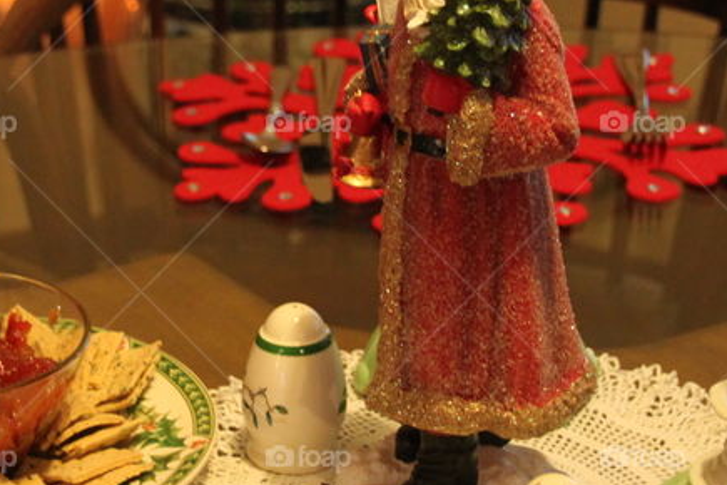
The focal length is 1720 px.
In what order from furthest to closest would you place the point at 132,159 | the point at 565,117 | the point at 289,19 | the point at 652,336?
1. the point at 289,19
2. the point at 132,159
3. the point at 652,336
4. the point at 565,117

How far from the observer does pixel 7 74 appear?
1.65m

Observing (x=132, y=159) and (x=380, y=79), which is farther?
(x=132, y=159)

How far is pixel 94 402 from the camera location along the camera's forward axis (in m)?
1.01

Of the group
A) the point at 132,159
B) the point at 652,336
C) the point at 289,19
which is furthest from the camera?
the point at 289,19

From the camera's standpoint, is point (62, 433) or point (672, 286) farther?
point (672, 286)

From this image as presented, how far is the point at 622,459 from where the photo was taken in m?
1.05

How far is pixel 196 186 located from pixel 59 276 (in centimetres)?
17

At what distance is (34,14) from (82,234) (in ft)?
1.97

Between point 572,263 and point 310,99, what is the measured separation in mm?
374

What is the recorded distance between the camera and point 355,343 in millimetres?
1158

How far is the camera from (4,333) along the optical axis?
42.0 inches

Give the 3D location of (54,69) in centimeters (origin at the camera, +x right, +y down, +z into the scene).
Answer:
(-30, -17, 167)

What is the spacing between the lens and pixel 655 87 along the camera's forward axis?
5.24ft

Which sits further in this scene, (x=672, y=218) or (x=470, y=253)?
(x=672, y=218)

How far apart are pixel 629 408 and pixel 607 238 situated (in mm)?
248

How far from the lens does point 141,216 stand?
4.43ft

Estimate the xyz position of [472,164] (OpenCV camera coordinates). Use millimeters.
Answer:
(54, -39, 864)

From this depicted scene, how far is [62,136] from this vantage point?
151 cm

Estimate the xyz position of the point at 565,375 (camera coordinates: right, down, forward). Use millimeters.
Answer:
(110, 72, 947)

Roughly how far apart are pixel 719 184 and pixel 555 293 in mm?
519

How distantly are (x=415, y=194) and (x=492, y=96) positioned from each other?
81mm

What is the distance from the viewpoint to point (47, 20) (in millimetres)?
1865
